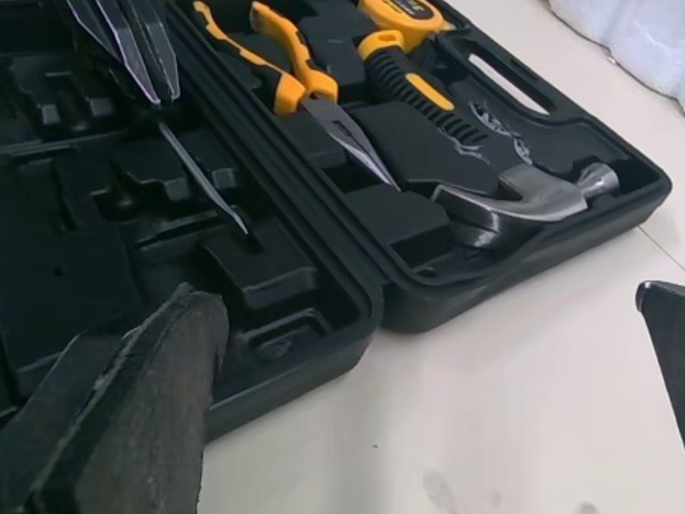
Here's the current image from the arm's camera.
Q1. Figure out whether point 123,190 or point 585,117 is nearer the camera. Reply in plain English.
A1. The closer one is point 123,190.

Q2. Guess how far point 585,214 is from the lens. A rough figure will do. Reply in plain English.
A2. 26cm, roughly.

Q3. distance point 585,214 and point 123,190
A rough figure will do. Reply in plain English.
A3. ~19cm

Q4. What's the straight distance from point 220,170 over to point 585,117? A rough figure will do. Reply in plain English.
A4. About 21cm apart.

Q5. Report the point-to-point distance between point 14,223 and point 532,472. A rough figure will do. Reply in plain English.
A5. Estimated: 19cm.

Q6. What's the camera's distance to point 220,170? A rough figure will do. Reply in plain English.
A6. Around 24cm.

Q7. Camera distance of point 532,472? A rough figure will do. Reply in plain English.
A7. Close to 20cm.

